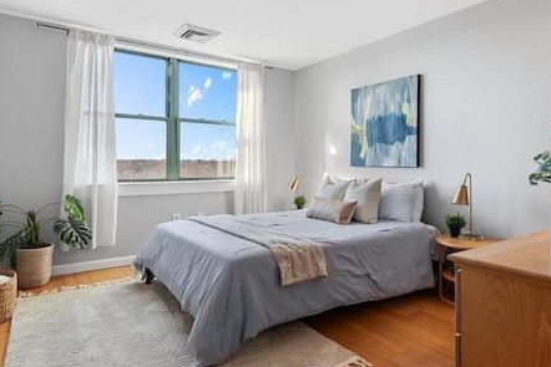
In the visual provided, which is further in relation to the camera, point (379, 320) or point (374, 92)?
point (374, 92)

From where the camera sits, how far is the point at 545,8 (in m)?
2.56

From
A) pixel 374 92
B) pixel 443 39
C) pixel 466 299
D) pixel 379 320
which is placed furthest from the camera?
pixel 374 92

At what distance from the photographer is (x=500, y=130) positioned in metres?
2.88

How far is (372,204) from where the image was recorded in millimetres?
3346

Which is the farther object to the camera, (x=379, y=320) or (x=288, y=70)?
(x=288, y=70)

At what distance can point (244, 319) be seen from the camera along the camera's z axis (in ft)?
6.90

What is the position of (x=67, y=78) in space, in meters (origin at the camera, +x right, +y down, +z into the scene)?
(-2.09, -1.07, 3.64)

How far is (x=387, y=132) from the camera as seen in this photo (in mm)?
3788

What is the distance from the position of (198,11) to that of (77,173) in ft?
6.65

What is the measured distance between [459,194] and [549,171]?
82.9 inches

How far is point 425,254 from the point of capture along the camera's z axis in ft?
9.83

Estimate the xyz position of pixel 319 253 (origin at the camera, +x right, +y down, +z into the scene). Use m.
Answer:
(0.30, 0.47, 2.43)

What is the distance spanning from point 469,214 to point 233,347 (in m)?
2.32

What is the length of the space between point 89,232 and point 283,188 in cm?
254

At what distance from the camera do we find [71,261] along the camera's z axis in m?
3.79

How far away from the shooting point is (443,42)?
10.7 ft

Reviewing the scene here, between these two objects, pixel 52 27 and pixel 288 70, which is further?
pixel 288 70

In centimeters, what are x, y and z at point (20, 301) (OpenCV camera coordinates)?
(-205, 95, 298)

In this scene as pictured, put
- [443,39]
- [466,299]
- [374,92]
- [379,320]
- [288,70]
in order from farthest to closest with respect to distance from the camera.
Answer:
[288,70] → [374,92] → [443,39] → [379,320] → [466,299]

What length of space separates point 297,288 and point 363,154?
222 centimetres

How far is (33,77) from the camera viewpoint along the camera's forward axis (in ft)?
11.6

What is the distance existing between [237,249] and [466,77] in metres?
2.53
